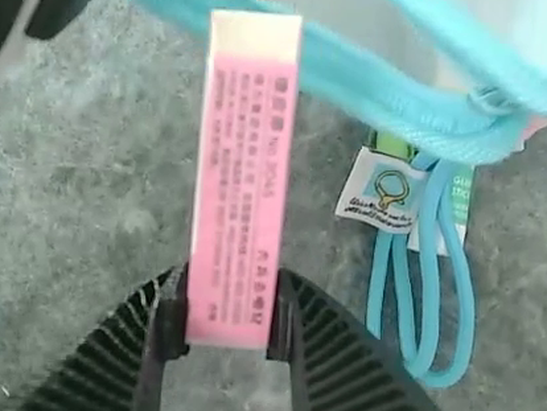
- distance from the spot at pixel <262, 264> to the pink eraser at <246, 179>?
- 0.018 m
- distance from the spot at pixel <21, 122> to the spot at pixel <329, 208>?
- 0.121 m
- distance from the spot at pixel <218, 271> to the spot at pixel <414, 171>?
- 0.118 m
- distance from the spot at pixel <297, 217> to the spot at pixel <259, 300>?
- 0.104 m
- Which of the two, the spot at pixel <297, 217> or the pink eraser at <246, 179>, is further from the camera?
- the spot at pixel <297, 217>
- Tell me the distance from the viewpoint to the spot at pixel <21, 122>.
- 0.225 m
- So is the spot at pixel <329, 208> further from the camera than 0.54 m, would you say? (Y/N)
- N
